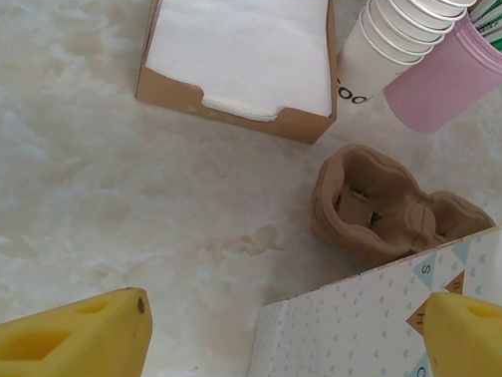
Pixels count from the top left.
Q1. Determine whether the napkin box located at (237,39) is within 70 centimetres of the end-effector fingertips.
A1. Yes.

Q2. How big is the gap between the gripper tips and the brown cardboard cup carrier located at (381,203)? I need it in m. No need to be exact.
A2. 0.34 metres.

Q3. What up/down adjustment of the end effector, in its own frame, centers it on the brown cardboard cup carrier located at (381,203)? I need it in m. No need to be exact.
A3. 0.15 metres down.

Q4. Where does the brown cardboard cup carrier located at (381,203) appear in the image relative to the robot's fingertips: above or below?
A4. Above.

